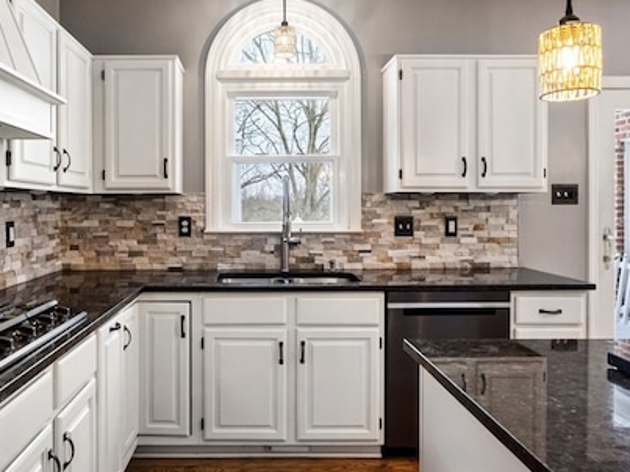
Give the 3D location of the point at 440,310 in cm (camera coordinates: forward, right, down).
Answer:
(302, 64, 38)

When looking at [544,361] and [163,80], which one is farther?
[163,80]

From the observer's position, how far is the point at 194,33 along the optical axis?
11.6ft

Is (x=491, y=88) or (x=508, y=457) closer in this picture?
(x=508, y=457)

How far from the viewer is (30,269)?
3.01 m

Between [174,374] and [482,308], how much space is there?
164 centimetres

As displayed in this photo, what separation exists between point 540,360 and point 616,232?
2.80 metres

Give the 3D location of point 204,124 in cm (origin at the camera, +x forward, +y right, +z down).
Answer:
(355, -72, -72)

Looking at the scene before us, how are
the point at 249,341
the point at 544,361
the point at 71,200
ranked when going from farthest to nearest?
the point at 71,200
the point at 249,341
the point at 544,361

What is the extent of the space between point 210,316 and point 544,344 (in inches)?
66.4

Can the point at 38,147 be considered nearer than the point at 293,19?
Yes

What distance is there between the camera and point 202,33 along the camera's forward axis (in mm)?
3525

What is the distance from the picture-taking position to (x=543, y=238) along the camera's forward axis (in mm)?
3840

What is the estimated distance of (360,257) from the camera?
368cm

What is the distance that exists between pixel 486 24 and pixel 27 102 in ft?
9.82

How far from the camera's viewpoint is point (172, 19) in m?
3.51

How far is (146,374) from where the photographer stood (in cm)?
288

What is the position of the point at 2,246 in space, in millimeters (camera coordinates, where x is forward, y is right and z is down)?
(2661, -1565, 53)

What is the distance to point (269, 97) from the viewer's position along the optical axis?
363cm

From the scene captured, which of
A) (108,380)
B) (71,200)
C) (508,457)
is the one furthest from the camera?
(71,200)

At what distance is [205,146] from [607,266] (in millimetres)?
2710

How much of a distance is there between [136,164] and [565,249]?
2784mm

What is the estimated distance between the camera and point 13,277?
2.79 meters
